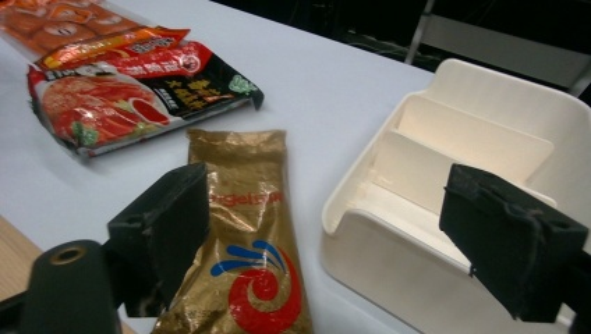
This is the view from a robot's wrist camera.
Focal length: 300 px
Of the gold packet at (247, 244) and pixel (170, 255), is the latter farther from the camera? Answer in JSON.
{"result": false}
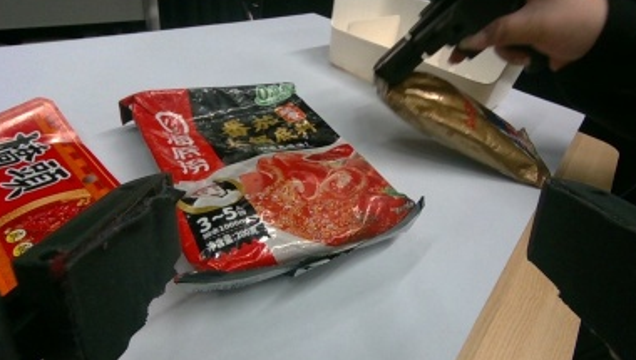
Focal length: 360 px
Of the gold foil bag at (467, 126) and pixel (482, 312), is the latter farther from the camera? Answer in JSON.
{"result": false}
